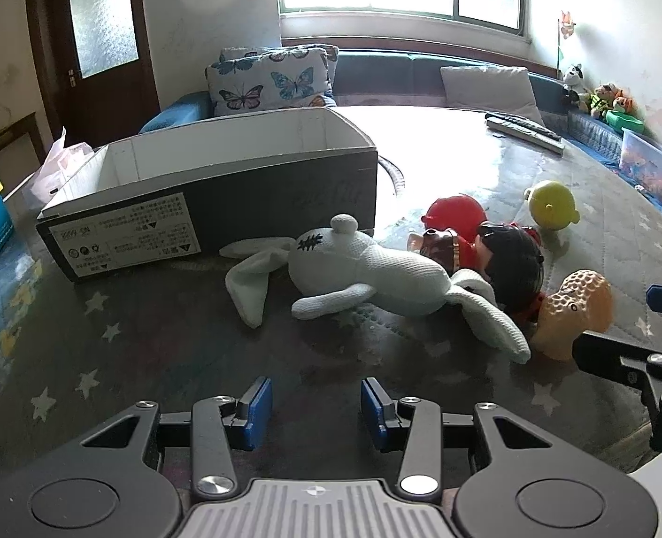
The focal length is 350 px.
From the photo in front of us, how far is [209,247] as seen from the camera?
26.4 centimetres

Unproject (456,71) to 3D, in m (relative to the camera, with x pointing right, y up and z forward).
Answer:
(0.725, 1.159, 1.699)

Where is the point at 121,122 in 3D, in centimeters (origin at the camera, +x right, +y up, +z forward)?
(-139.9, 103.6, 191.4)

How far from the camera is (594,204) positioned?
0.359 metres

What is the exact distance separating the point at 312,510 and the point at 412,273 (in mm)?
139

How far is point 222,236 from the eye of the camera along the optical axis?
0.260 meters

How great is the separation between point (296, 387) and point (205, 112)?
1656 millimetres

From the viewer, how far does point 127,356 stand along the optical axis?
0.193 m

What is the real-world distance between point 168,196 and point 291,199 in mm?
90

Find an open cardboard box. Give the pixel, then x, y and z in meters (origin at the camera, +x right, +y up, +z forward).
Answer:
[221, 196], at (-0.077, 0.052, 0.237)

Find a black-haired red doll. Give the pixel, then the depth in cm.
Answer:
[503, 257], 19.2 cm

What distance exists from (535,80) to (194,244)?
7.941 ft

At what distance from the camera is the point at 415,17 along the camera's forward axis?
2103 mm

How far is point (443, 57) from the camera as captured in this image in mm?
1811

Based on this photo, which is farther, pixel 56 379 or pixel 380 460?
pixel 56 379

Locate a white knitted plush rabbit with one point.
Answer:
[362, 276]

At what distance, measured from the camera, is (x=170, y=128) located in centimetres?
36.3

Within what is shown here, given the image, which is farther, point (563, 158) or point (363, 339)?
point (563, 158)

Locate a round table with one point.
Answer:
[137,347]

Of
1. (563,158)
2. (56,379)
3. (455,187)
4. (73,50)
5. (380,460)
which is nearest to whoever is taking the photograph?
(380,460)

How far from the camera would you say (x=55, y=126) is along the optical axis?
169.0cm
